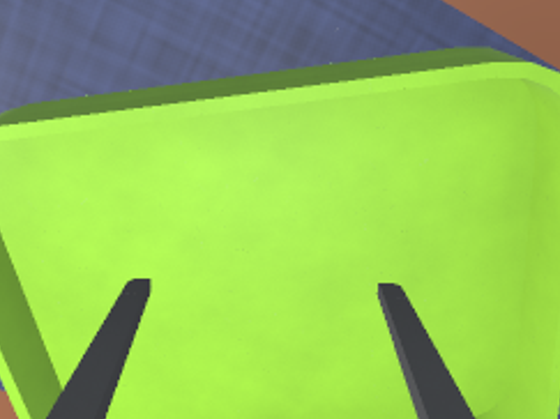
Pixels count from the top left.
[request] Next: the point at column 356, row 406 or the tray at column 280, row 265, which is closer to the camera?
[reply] The tray at column 280, row 265.
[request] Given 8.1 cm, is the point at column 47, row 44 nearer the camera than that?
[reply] No.
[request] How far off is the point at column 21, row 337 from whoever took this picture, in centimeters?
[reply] 25.9 cm.
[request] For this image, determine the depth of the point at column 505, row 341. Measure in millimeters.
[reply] 297 mm.
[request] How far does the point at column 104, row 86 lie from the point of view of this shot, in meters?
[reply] 0.201 m.
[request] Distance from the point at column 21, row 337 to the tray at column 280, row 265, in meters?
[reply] 0.151 m.
